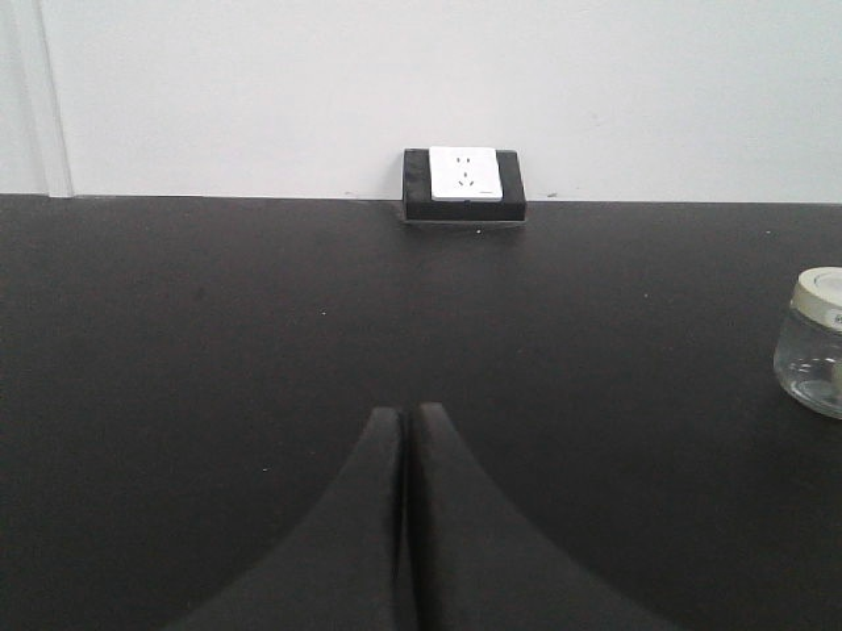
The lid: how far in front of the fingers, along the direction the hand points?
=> About 0.27 m, forward only.
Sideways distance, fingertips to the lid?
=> 0.26 m to the right.
